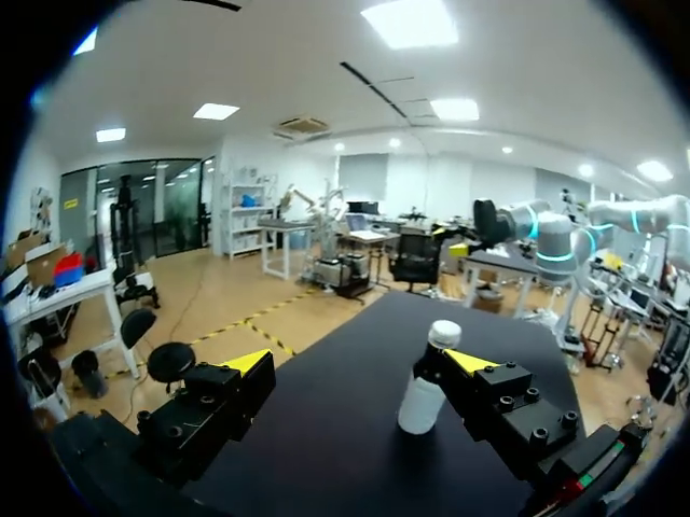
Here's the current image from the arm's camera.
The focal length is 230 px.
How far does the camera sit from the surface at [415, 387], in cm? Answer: roughly 27.2 cm
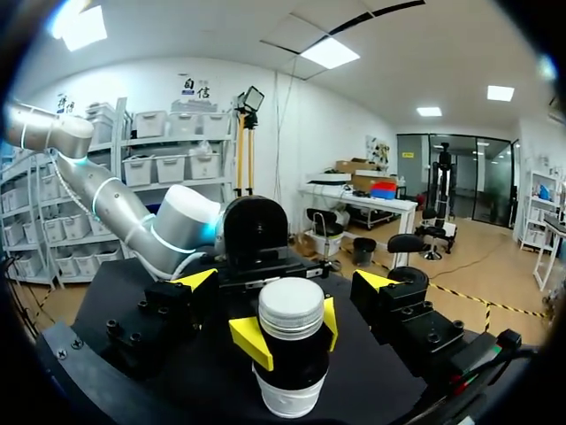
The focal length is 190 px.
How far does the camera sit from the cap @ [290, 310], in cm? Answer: roughly 9.0 cm
